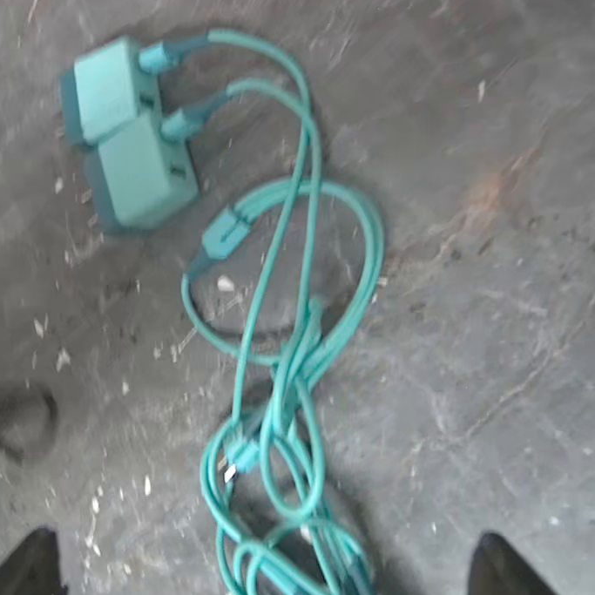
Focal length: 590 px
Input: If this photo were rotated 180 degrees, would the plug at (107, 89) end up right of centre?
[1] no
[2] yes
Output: 2
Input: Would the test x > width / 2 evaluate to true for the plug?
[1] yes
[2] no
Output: 2
